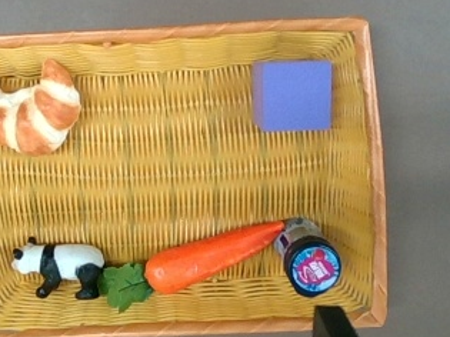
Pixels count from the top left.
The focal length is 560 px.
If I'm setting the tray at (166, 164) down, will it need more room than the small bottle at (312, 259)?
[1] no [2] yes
2
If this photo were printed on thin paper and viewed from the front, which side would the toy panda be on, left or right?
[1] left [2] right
1
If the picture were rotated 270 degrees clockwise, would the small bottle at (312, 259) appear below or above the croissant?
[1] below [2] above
2
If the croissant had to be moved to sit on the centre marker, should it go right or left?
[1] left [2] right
2
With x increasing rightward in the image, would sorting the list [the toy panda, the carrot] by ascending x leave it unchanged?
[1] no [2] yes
2
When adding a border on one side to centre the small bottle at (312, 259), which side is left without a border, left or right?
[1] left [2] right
1
